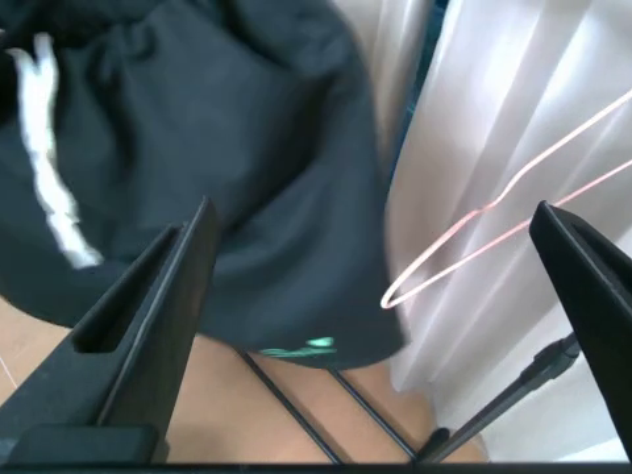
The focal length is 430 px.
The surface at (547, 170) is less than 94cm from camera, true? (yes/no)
Yes

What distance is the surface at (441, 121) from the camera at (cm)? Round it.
Around 68cm

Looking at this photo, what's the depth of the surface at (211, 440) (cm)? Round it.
Around 109cm

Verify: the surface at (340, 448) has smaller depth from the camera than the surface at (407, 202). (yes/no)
No

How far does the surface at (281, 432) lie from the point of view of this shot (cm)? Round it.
Around 111cm

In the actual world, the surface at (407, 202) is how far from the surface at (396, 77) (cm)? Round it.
Around 26cm

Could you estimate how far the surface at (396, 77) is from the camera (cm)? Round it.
Around 67cm

